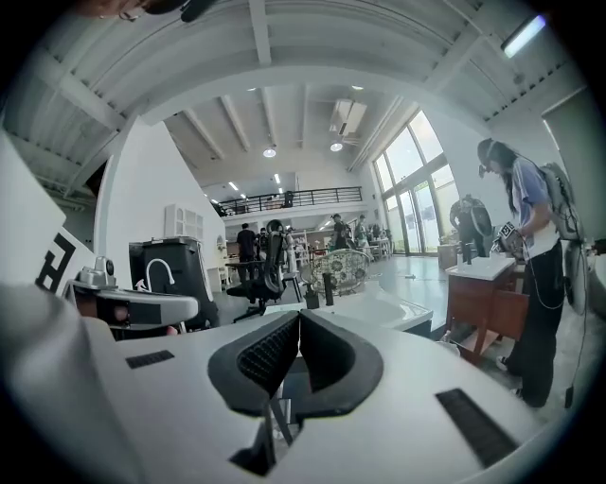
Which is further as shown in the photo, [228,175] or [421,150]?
[228,175]

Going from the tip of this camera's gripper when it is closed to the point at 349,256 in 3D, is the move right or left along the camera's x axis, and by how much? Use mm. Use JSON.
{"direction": "right", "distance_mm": 305}

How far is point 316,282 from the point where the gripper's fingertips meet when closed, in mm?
867

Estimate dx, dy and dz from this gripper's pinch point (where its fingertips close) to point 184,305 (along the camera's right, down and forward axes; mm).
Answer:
(-114, 13, 9)

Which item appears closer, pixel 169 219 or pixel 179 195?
pixel 169 219

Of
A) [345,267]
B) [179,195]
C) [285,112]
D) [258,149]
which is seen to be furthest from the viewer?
[258,149]

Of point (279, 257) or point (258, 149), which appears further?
point (258, 149)

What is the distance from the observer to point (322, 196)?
20.115 ft

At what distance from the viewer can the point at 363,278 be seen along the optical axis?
0.96 metres

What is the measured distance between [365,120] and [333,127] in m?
1.16

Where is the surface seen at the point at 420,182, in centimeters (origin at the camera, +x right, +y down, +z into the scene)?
(345.5, -169.9, 330.6)

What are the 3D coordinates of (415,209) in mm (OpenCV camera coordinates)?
(3519, -992, 3742)

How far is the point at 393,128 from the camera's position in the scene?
10.976 ft

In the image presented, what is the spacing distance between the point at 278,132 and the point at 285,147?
813 mm

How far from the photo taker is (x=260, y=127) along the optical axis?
4725 mm

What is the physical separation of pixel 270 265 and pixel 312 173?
574.3 cm

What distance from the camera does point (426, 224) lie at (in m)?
3.42

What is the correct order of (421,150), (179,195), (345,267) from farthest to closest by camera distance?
(421,150), (179,195), (345,267)

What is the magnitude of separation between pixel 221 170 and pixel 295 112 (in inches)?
157.98

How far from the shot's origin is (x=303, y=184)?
6.14 meters

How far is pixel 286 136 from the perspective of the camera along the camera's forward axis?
5.17m

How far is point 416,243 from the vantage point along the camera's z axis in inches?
152.31

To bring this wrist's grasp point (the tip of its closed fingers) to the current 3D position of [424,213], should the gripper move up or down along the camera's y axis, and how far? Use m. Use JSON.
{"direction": "up", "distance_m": 0.880}

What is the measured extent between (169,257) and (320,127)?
6070 mm

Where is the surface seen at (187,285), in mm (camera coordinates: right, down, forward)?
(-1101, 425, 1142)

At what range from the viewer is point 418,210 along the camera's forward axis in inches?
143.57

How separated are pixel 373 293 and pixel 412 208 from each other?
15.096 ft
